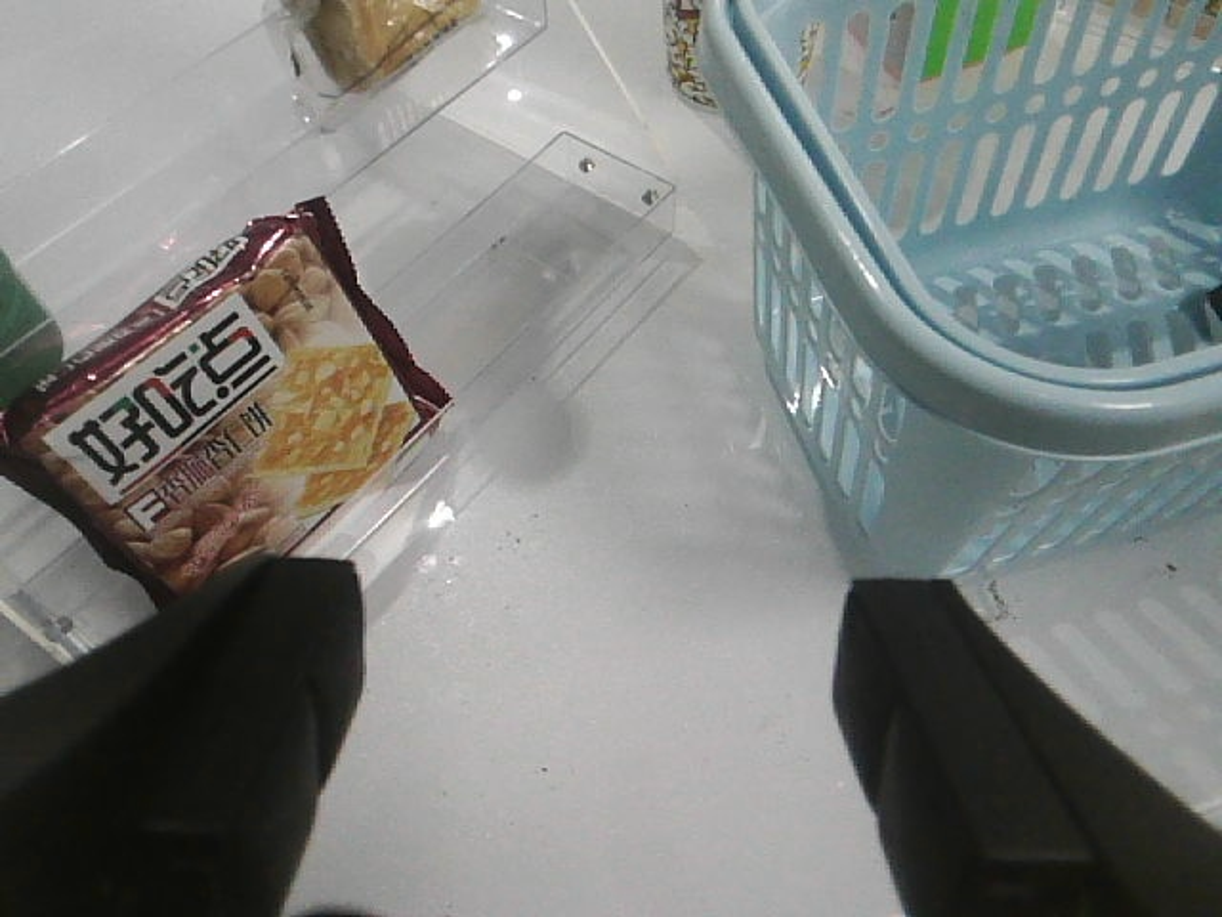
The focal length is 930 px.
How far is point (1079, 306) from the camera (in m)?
0.468
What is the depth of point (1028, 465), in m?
0.279
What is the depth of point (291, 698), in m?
0.086
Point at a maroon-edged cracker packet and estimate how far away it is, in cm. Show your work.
Pixel: (197, 440)
Endpoints: (82, 528), (373, 305)
Apparent span = √((373 − 82)² + (528 − 305)²) = 367 px
True span ≈ 13.4 cm
Depth = focal length × true span ÷ apparent span = 930 × 13.4 ÷ 367 = 34.0 cm
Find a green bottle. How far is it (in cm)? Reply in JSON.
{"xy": [31, 344], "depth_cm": 32.7}
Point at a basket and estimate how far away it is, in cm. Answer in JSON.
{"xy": [990, 228], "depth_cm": 48.0}
